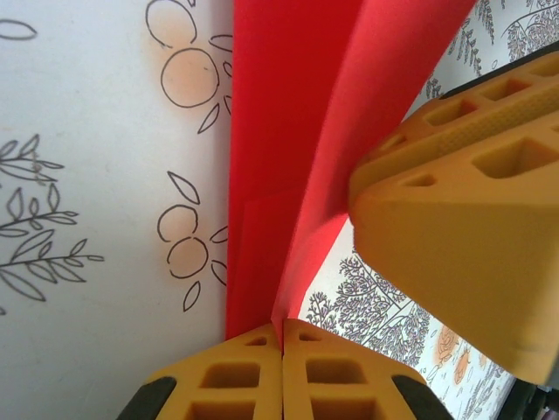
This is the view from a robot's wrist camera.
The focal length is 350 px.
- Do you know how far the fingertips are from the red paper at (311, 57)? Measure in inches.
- About 2.8 inches.
